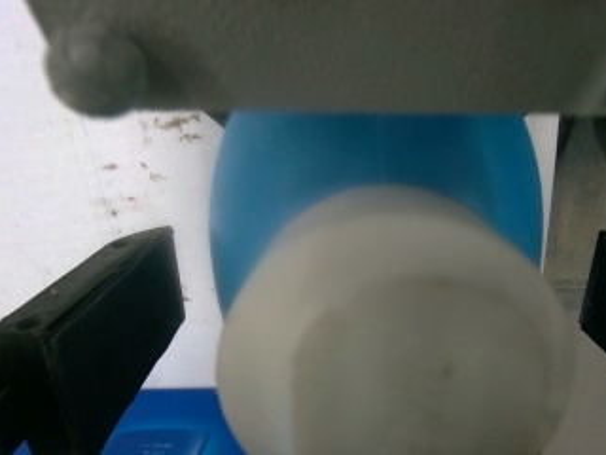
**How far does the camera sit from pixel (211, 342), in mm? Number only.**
316

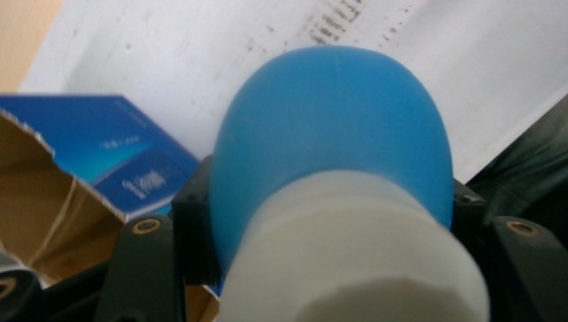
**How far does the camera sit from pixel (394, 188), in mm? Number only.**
76

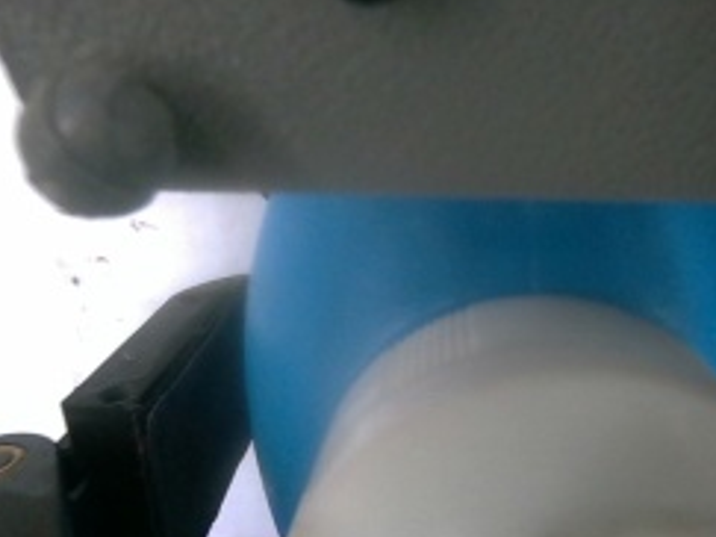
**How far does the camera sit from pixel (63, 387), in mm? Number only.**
310

